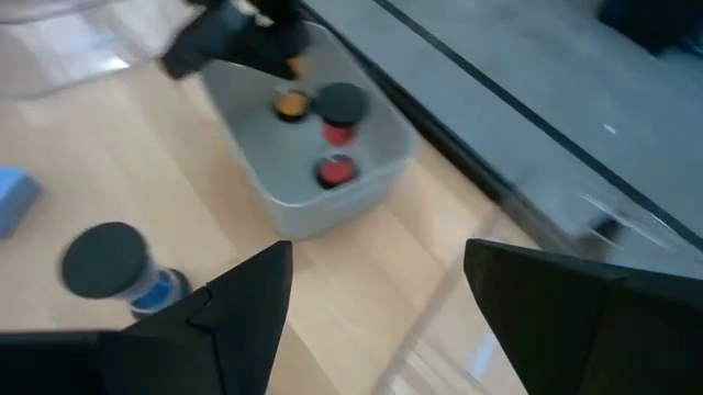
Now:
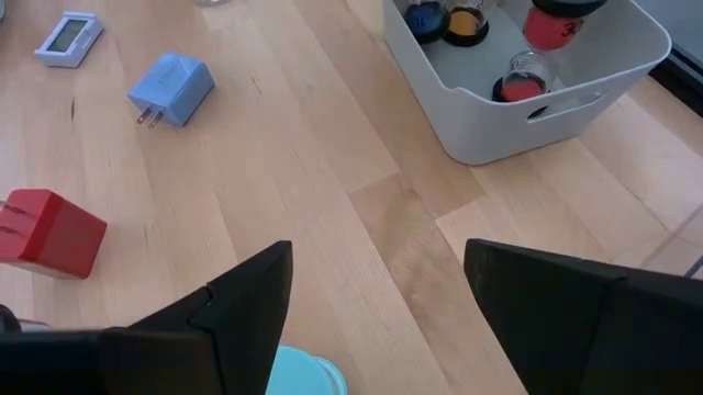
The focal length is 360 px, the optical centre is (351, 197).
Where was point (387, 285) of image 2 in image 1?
hidden
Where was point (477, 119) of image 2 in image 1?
[286, 213]
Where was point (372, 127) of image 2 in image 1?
[211, 215]
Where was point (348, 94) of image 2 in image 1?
[187, 185]
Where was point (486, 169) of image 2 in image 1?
[312, 241]
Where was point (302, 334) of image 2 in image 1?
out of view
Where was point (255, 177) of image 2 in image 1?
hidden
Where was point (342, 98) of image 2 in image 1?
[181, 189]
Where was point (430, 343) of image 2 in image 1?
out of view
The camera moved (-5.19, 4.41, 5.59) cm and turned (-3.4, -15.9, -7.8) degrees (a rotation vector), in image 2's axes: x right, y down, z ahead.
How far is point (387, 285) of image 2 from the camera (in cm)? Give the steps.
Same point in image 1: hidden, so can't triangulate
Depth ≈ 24.4 cm
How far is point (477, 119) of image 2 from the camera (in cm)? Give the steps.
Same point in image 1: (286, 213)
Lens distortion: small
Without the rotation = (286, 213) rotated by (3.4, 15.9, 7.8) degrees = (386, 189)
Parallax in x = 386 - 477 = -91 px
Pixels from centre = 386 - 351 = 35 px
Depth = (focal length × move right - pixels from centre × move ahead) / parallax = (360 × (-5.19) - 35 × 5.59) / (-91) = (-1868.4 - 195.65) / (-91) = -2064.05 / (-91) = 22.7 cm
